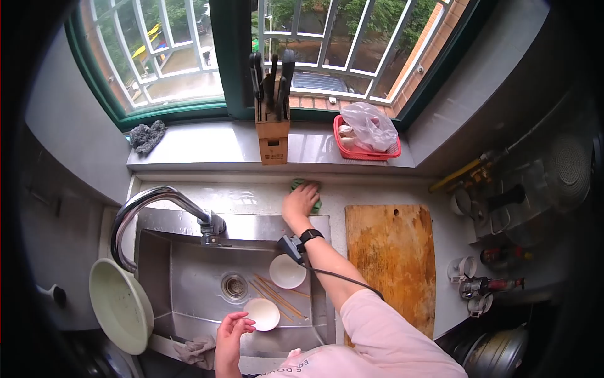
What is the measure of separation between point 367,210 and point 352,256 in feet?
0.490

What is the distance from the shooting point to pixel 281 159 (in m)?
0.488

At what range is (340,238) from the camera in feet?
1.827

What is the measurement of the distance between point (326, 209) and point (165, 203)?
531mm

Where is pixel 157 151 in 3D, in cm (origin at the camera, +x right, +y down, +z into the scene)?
(-49.3, -10.0, 46.7)

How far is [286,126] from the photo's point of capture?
14.76 inches

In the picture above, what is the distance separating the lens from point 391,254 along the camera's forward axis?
0.511 metres

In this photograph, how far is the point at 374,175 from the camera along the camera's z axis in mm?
598

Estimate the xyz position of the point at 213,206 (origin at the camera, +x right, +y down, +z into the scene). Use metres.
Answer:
(-0.297, 0.073, 0.532)

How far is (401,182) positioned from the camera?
63.0 centimetres

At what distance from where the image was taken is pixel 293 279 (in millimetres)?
648

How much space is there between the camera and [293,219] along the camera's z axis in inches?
18.08

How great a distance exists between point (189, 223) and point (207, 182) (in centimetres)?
14.3

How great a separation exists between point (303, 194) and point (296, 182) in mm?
50

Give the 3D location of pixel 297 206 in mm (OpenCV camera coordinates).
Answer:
(-36, 61, 487)

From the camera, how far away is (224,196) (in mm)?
561
